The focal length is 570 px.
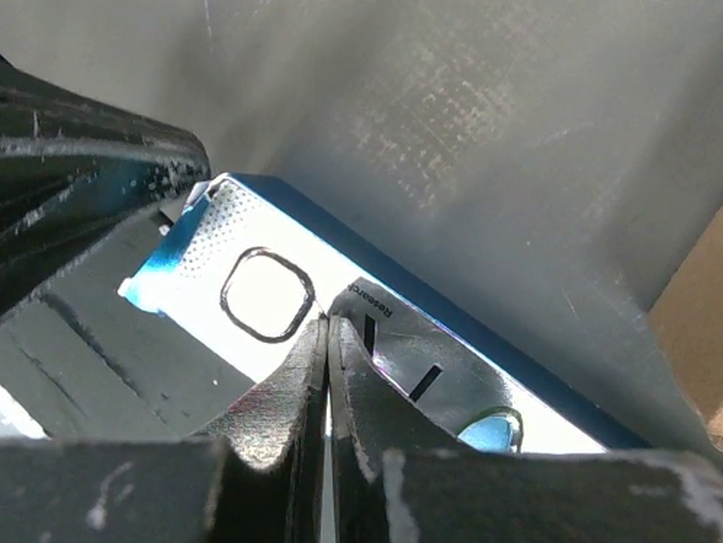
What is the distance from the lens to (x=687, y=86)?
0.143 meters

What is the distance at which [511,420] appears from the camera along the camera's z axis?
5.63 inches

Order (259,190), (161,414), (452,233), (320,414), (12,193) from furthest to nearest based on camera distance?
(161,414), (452,233), (259,190), (12,193), (320,414)

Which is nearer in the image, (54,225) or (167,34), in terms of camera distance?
(54,225)

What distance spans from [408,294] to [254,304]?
1.63 inches

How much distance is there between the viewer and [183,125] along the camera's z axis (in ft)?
0.609

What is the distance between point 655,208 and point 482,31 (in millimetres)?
66

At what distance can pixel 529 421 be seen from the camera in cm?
14.3

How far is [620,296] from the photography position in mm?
162

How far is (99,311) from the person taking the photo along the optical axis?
215 millimetres

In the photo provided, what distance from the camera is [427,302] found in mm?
155

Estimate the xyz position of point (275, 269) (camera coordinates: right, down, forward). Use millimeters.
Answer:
(-23, -1, 149)

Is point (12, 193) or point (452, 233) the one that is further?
point (452, 233)

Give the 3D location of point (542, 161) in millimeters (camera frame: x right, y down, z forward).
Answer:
(50, -30, 158)

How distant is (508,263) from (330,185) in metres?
0.059

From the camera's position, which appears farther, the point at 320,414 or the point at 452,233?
the point at 452,233

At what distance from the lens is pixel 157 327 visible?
209mm

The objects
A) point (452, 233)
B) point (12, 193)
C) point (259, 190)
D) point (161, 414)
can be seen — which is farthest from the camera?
point (161, 414)

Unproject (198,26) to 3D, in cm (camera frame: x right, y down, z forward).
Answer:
(-5.2, -7.7, 17.5)

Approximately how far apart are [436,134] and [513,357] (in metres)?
0.067

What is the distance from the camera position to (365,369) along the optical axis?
0.107m

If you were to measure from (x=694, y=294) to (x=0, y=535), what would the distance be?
0.143 meters
